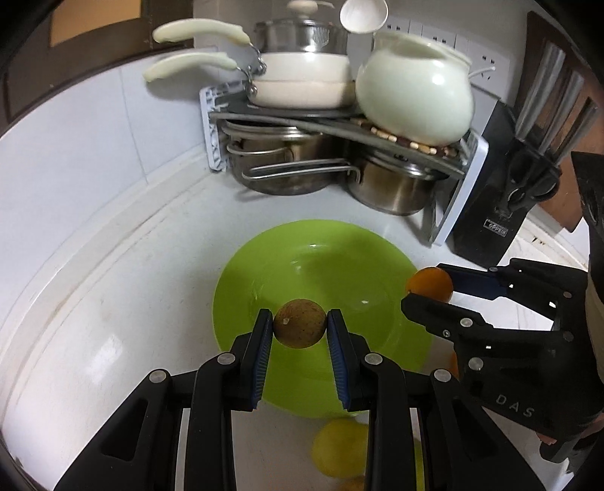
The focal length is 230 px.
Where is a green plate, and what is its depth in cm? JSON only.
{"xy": [241, 287], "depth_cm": 22.8}
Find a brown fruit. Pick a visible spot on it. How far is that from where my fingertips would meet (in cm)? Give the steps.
Where the fingertips would meet: pixel (299, 316), depth ≈ 13.1 cm
Brown fruit: pixel (299, 323), depth ≈ 11.3 cm
Ahead = object depth − fingertip depth = 11.3 − 13.1 = -1.8 cm
Right of the fingertips ≈ 0.0 cm
Down from the fingertips ≈ -0.1 cm
Total distance = √(ahead² + right² + down²) = √((-1.8)² + 0.0² + (-0.1)²) = 1.8 cm
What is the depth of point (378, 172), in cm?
30.2
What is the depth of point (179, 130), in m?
0.310
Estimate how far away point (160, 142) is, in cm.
29.0
